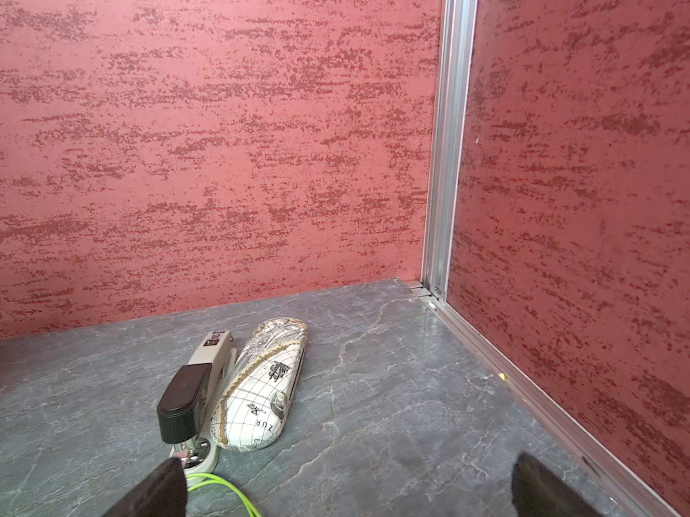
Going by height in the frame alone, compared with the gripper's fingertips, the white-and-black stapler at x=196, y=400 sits higher.
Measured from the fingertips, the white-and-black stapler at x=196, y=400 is 18.5 centimeters away.
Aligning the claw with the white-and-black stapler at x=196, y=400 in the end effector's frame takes 10.9 centimeters left and 8.9 centimeters down.
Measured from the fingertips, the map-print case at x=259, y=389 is 20.1 centimeters away.
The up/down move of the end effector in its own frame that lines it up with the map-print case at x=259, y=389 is 10.8 centimeters down.
